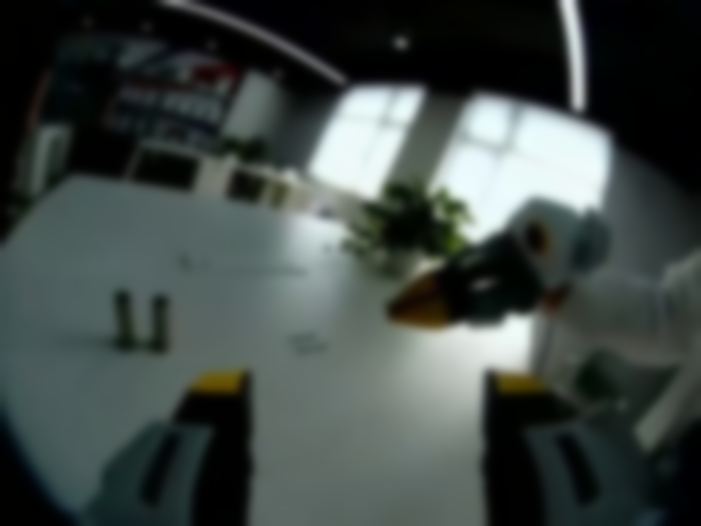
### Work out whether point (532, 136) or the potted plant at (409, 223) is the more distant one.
Point (532, 136) is further away.

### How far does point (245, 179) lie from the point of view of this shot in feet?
Point (245, 179) sits about 12.4 feet away.

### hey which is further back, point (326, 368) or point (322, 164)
Point (322, 164) sits farther back.

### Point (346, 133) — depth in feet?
Depth: 12.5 feet.

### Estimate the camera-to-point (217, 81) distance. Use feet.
It's 11.7 feet away.

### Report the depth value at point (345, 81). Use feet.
I'd say 11.7 feet.

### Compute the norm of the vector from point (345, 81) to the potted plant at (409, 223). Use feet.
My estimate is 13.3 feet.

